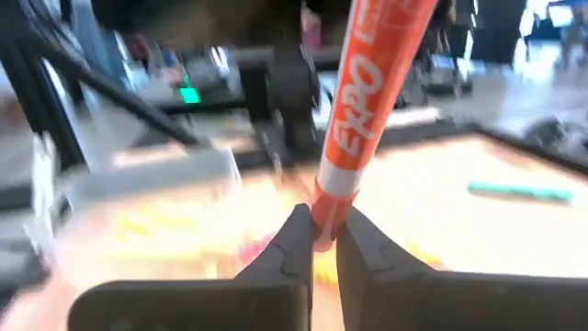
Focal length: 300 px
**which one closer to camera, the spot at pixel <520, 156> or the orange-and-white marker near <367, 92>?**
the orange-and-white marker near <367, 92>

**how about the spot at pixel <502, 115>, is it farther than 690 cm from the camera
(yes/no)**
no

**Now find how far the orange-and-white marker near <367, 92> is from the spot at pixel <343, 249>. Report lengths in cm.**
4.5 cm

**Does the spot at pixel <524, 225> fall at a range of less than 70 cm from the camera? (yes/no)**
yes

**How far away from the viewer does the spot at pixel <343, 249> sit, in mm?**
80 mm

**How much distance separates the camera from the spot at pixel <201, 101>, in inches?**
30.5 in

